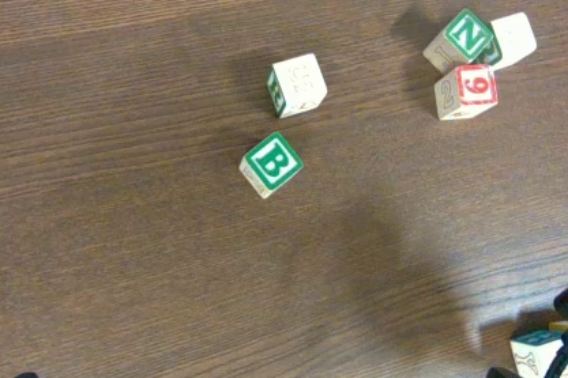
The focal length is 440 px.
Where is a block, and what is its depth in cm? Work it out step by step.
Pixel: (297, 83)
Edges: (269, 94), (322, 76)
Span in pixels = √((322 − 269)² + (94 − 76)²) = 56 px
True span ≈ 3.8 cm
Depth = focal length × true span ÷ span in pixels = 440 × 3.8 ÷ 56 = 29.9 cm
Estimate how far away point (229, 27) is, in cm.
32.6
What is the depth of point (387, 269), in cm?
32.9
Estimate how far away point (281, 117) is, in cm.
32.0
